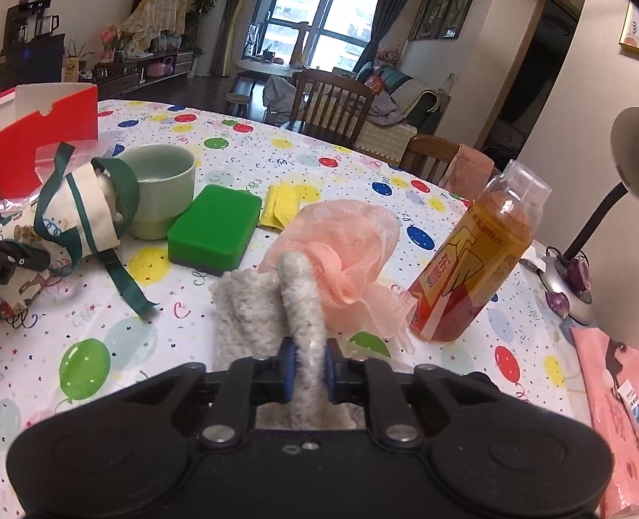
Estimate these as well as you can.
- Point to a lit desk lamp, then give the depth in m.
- The camera can't see the lit desk lamp from here.
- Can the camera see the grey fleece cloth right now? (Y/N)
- Y
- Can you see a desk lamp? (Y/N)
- Y
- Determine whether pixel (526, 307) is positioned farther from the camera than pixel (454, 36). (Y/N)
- N
